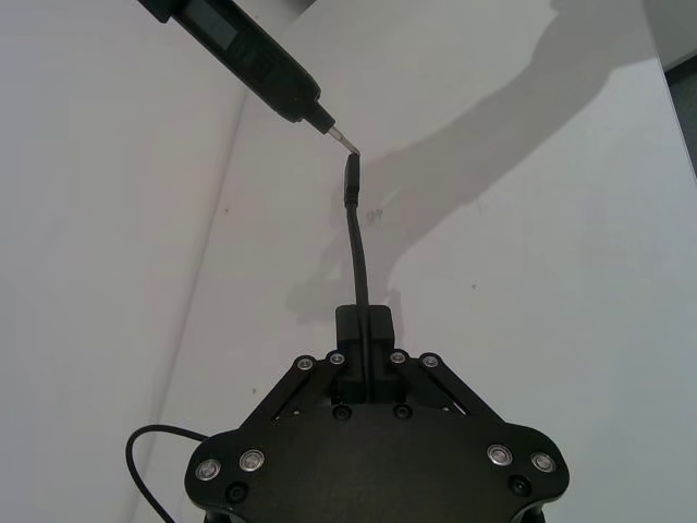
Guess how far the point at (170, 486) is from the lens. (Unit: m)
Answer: 0.359
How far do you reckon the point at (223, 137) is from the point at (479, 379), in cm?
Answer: 60.0
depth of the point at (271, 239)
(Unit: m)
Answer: 0.459
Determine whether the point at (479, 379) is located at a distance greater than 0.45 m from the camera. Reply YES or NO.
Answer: NO
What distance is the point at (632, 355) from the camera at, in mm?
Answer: 196
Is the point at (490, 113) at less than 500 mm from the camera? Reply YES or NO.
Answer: YES
